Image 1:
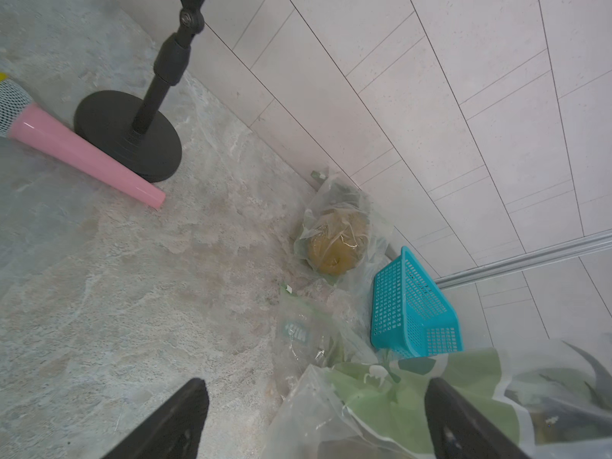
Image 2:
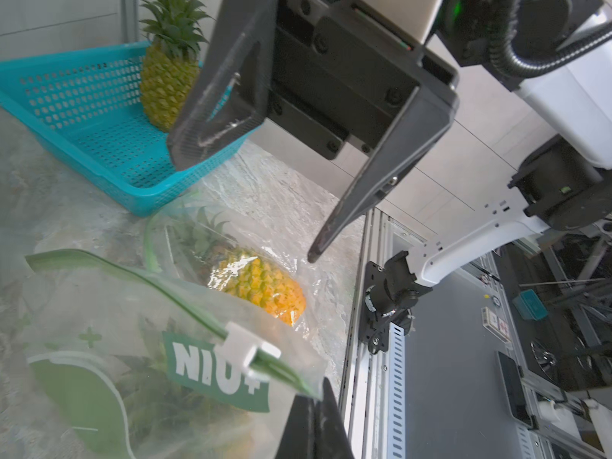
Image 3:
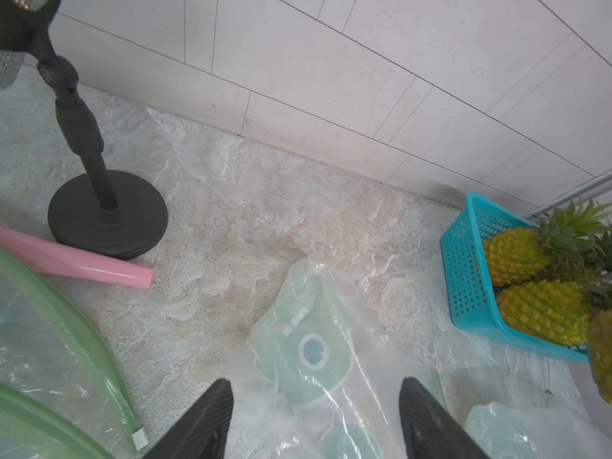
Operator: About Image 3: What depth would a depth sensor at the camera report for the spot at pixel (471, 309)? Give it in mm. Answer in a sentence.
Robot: The picture puts the spot at pixel (471, 309) at a depth of 408 millimeters.
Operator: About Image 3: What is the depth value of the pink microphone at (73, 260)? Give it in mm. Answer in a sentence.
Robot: From where the picture was taken, the pink microphone at (73, 260) is about 265 millimeters away.
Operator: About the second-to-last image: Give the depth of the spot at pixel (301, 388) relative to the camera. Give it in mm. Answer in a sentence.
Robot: The spot at pixel (301, 388) has a depth from the camera of 84 millimeters.
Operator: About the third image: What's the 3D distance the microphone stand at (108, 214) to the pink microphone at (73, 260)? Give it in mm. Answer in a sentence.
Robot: As the crow flies, the microphone stand at (108, 214) to the pink microphone at (73, 260) is 60 millimeters.
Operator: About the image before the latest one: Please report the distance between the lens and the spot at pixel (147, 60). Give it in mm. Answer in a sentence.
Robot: The camera is separated from the spot at pixel (147, 60) by 480 millimeters.
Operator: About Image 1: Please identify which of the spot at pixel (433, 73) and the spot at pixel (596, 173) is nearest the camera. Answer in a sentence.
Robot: Out of the spot at pixel (433, 73) and the spot at pixel (596, 173), closest to the camera is the spot at pixel (433, 73).
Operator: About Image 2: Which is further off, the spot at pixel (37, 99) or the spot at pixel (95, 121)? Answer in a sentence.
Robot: Between the spot at pixel (37, 99) and the spot at pixel (95, 121), the more distant from the lens is the spot at pixel (95, 121).
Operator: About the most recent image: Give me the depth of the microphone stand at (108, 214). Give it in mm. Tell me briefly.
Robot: The microphone stand at (108, 214) sits 305 millimeters from the camera.
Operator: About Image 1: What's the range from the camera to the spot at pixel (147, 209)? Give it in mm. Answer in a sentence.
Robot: Along the camera's viewing axis, the spot at pixel (147, 209) is 324 millimeters out.
